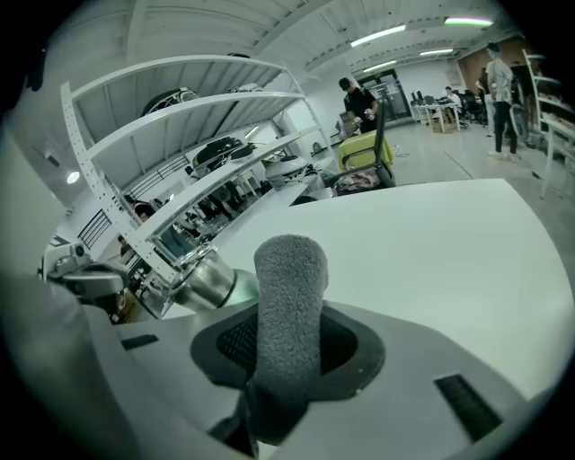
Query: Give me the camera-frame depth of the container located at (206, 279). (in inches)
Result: 3.3 inches
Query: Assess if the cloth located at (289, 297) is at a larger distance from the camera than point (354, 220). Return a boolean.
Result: False
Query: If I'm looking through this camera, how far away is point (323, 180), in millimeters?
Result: 2114 millimeters
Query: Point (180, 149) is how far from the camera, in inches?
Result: 33.3 inches
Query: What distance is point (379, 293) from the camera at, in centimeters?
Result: 13.3 centimeters
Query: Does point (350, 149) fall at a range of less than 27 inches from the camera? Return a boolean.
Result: False
